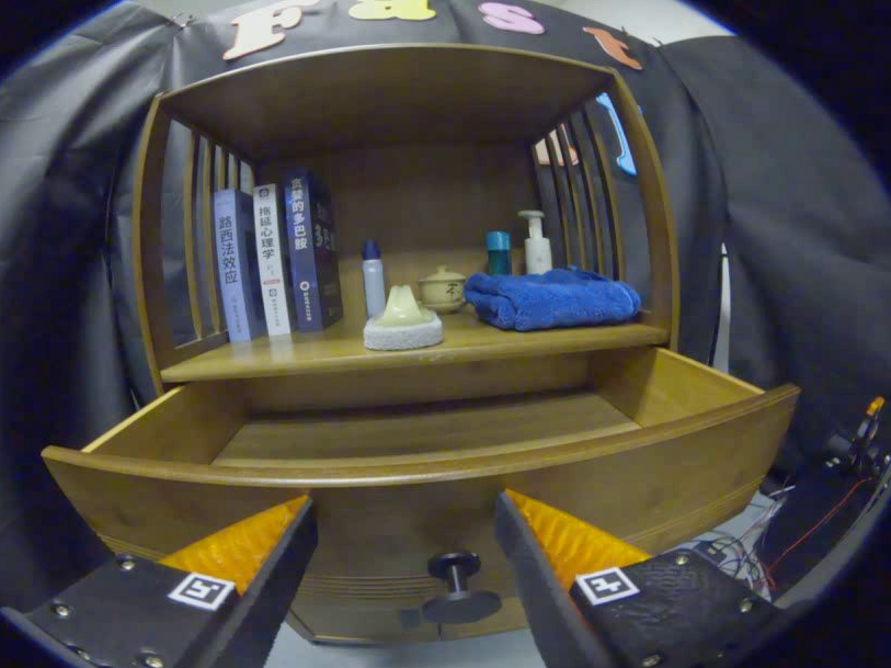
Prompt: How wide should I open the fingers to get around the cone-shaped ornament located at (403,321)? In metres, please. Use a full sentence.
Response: Measured across, the cone-shaped ornament located at (403,321) comes to 0.062 m.

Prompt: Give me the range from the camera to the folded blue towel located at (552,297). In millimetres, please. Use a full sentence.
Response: The depth of the folded blue towel located at (552,297) is 349 mm.

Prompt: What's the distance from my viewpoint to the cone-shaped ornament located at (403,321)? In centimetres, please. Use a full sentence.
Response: From the viewpoint of this photo, the cone-shaped ornament located at (403,321) is 32.2 cm away.

